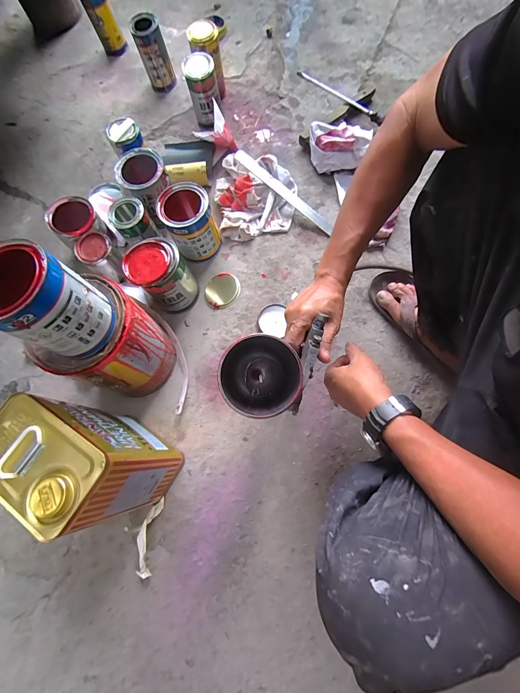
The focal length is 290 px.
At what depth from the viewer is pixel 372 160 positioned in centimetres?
37.3

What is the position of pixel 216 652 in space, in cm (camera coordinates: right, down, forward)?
(-7.3, 52.1, 48.7)

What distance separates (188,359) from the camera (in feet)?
2.05

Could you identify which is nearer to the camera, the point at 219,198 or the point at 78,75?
the point at 219,198

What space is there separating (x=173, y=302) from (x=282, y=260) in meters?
0.26

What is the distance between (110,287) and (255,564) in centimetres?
53.2

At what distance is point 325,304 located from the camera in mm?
397

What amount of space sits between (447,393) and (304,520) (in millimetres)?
377

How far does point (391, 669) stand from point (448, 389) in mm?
506

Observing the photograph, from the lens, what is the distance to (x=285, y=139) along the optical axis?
2.503ft

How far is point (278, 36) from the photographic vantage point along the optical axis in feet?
2.77

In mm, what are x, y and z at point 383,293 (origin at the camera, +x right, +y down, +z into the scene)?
(262, -108, 618)

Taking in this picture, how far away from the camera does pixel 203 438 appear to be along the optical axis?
1.873ft

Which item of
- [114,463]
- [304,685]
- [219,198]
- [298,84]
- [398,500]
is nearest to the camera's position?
[398,500]

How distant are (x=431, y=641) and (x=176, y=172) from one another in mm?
849

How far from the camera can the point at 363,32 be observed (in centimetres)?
82.8

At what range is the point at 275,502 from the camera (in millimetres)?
544

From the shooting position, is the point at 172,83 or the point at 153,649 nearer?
the point at 153,649

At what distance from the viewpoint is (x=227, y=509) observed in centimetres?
54.0

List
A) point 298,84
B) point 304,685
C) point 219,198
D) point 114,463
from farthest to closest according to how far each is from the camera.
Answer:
point 298,84 → point 219,198 → point 304,685 → point 114,463

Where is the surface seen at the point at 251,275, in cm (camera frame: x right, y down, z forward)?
(-1.7, -15.3, 65.6)

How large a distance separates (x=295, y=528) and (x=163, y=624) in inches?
10.71

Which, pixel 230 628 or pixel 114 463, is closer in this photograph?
pixel 114 463
